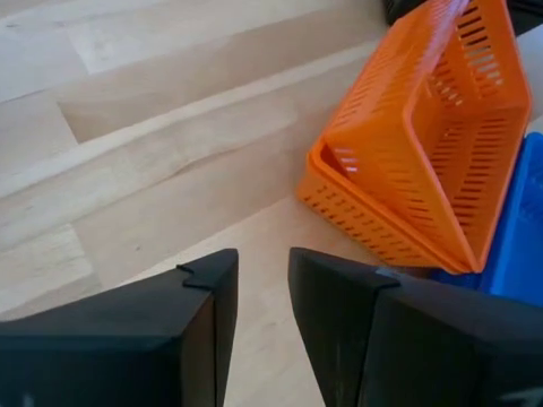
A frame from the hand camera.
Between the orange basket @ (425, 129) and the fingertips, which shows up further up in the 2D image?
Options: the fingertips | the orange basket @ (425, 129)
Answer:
the orange basket @ (425, 129)
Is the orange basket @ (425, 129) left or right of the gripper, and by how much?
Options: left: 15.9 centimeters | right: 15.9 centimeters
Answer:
right: 15.9 centimeters
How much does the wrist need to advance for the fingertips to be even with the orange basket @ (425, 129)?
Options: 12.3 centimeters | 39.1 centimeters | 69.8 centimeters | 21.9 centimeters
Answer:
21.9 centimeters
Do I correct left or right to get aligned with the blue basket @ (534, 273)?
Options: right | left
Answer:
right
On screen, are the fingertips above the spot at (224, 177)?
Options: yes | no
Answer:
no
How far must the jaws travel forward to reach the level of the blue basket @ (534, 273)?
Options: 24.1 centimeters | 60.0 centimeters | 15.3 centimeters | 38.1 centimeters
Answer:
15.3 centimeters
